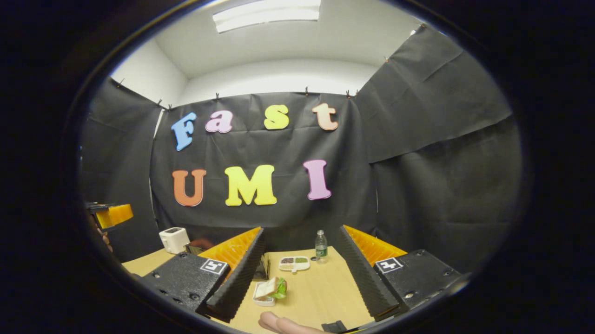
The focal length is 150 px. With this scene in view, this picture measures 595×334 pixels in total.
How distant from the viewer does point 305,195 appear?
3.306ft

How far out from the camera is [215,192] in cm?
92.9

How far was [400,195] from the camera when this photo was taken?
77.3 cm

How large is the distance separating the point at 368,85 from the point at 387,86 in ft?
0.930

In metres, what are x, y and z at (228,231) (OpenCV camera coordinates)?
(-0.488, 0.477, 0.870)

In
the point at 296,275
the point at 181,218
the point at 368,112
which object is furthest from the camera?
the point at 368,112

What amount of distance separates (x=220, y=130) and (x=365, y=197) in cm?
128.5

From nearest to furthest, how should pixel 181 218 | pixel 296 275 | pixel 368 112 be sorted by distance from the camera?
pixel 296 275 < pixel 181 218 < pixel 368 112

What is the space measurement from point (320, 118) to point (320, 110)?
0.113m

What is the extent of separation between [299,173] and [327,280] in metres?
0.788

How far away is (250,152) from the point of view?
105.0 cm

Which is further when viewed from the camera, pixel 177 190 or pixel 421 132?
pixel 177 190

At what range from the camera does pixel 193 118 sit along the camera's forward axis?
39.87 inches

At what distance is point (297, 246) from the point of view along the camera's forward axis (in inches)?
36.37

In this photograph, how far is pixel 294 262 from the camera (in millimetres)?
648

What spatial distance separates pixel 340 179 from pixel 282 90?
1068 mm

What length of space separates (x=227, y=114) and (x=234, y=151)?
1.344ft

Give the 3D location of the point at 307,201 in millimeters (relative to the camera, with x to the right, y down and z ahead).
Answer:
(62, 243, 1003)

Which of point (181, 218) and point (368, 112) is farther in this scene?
point (368, 112)

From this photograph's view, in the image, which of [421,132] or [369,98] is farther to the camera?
[369,98]

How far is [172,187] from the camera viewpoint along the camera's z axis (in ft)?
2.852

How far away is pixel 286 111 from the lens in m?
1.166

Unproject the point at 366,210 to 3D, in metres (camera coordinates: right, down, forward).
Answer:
(0.515, 0.349, 1.032)
